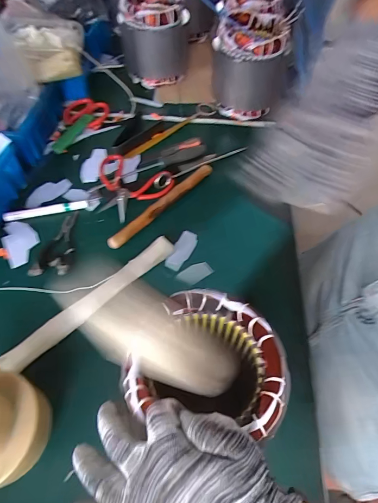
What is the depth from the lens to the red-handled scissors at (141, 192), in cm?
58.2
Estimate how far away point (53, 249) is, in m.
0.53
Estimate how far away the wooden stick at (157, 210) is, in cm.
57.0
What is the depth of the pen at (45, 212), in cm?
56.6
